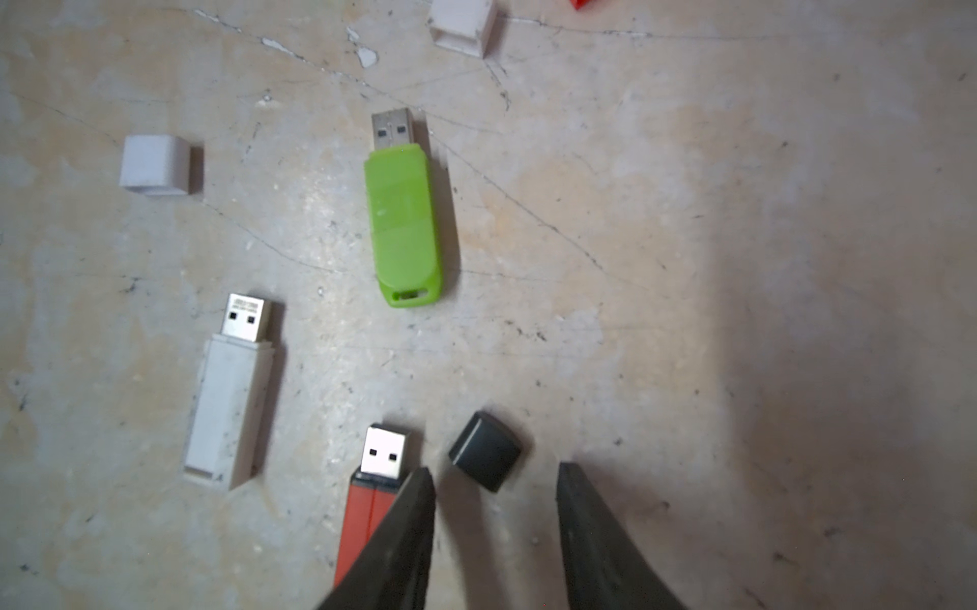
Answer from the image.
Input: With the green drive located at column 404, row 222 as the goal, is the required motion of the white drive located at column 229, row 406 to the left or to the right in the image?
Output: right
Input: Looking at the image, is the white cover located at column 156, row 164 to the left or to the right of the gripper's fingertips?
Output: left
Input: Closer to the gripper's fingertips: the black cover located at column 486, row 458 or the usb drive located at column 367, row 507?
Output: the black cover
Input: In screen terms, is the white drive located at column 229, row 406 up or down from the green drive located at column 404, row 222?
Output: down
